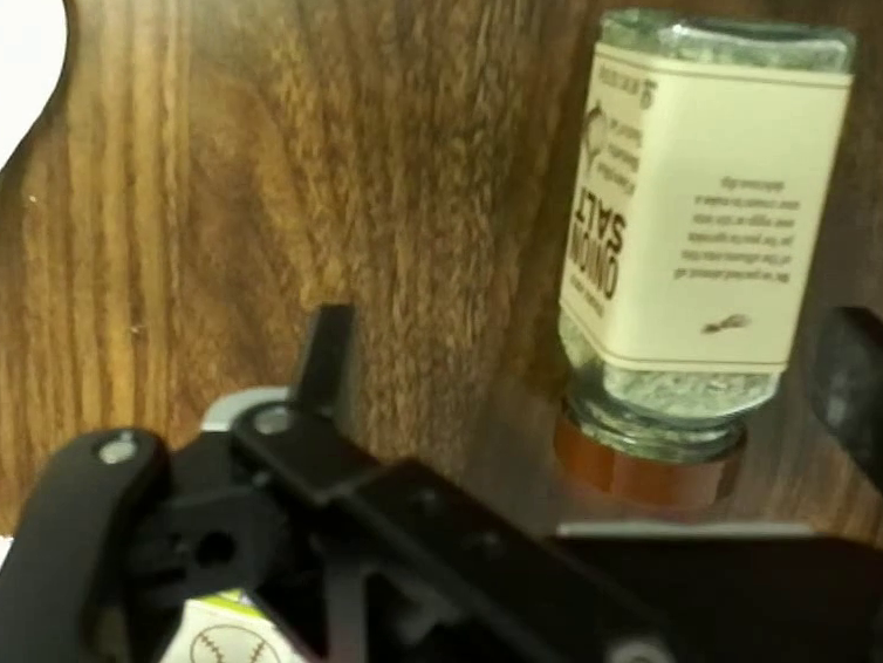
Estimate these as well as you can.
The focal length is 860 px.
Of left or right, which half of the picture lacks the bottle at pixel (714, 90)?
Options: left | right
left
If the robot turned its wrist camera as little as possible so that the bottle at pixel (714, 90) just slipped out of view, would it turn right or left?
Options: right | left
left
